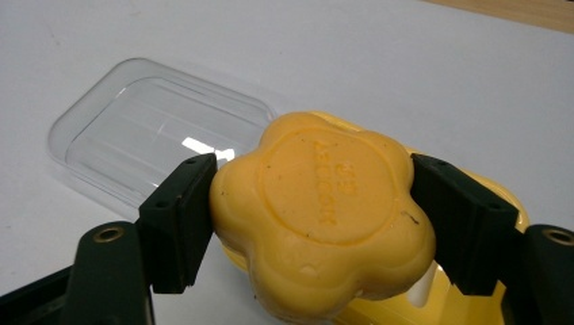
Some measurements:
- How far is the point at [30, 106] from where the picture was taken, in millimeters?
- Its depth is about 219 millimeters.
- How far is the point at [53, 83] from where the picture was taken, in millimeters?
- Its depth is about 231 millimeters.
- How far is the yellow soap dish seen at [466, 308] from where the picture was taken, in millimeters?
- Its depth is about 139 millimeters.
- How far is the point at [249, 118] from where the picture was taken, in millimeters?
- Its depth is about 210 millimeters.
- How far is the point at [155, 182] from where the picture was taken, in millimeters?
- Its depth is about 186 millimeters.
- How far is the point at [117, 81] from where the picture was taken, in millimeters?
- Its depth is about 230 millimeters.
